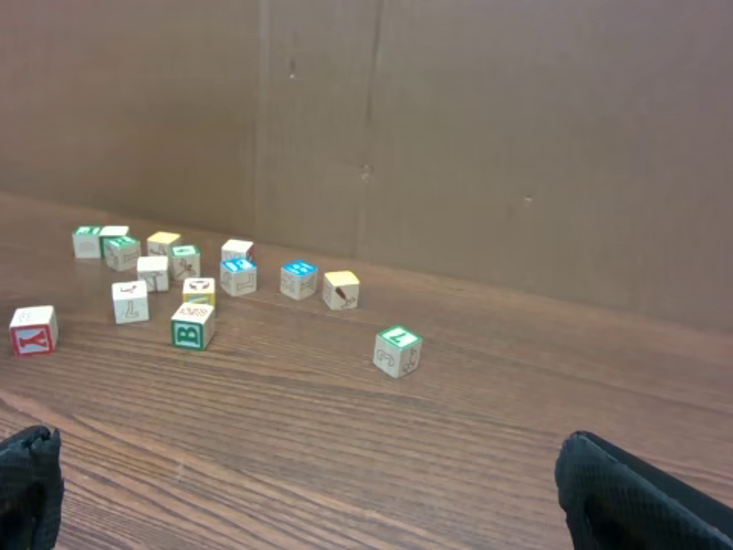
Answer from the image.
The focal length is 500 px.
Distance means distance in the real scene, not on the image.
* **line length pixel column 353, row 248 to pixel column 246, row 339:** 24.2 cm.
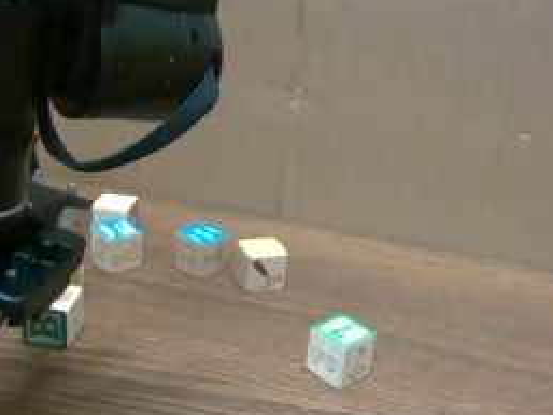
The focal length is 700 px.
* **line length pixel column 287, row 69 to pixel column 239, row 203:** 13.5 cm.
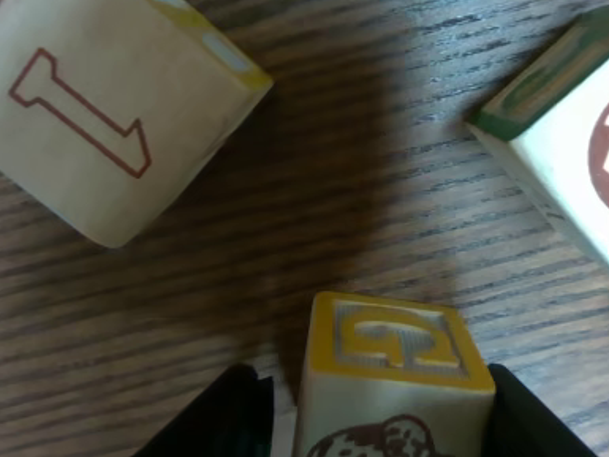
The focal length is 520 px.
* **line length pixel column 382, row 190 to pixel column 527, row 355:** 4.9 cm.
